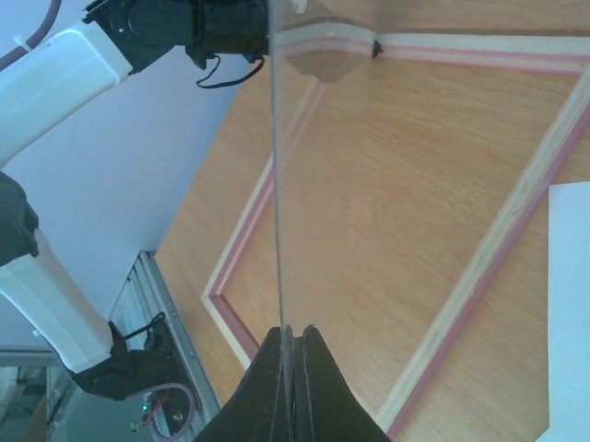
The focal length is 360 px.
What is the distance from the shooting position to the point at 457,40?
1.209 ft

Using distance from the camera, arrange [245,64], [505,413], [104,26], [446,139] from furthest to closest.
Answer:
[245,64]
[446,139]
[104,26]
[505,413]

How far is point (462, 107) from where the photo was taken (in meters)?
0.351

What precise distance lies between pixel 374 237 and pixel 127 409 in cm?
59.1

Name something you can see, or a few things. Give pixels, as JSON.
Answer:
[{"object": "clear pane", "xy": [280, 183]}]

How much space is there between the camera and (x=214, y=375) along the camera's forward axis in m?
0.518

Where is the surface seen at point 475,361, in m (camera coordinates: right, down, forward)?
(0.144, 0.113, 0.284)

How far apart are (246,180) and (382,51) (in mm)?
277

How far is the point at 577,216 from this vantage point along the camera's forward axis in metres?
0.261

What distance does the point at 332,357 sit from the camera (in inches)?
2.85

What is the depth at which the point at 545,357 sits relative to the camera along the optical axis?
252 millimetres

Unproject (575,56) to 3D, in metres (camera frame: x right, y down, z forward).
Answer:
(0.223, -0.128, 0.283)

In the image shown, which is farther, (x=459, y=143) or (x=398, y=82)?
(x=398, y=82)

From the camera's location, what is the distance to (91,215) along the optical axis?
2.392 ft

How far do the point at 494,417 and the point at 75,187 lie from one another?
73.7 centimetres

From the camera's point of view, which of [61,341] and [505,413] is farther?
[61,341]

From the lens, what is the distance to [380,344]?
1.134ft

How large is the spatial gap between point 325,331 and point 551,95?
30.4cm
